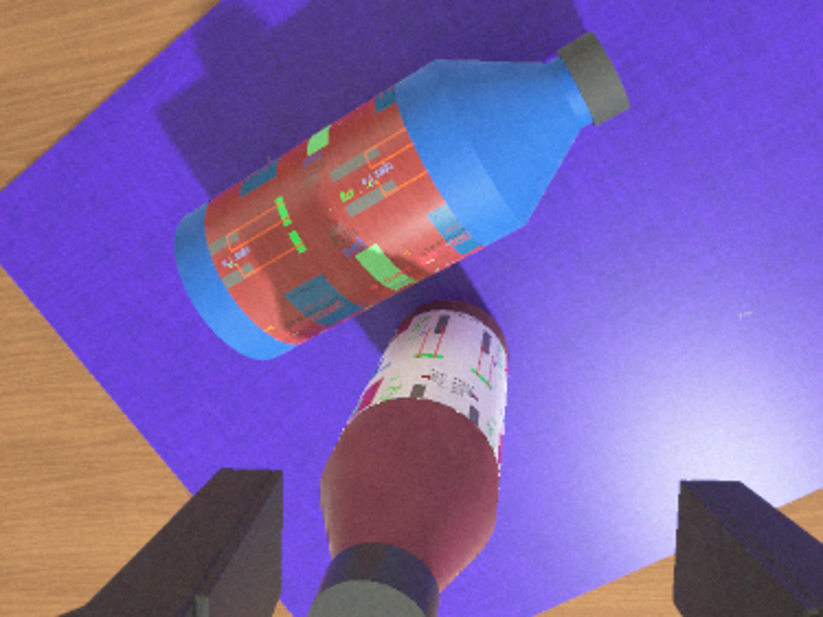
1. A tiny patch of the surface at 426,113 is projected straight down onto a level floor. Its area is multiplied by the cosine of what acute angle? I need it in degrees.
about 34 degrees
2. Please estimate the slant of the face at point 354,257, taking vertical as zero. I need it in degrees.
about 72 degrees
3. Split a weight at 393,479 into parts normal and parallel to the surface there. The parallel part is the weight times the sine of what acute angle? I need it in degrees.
about 66 degrees
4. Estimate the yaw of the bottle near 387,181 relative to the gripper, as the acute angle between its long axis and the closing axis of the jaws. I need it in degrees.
about 32 degrees
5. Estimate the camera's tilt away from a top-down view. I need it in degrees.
about 22 degrees
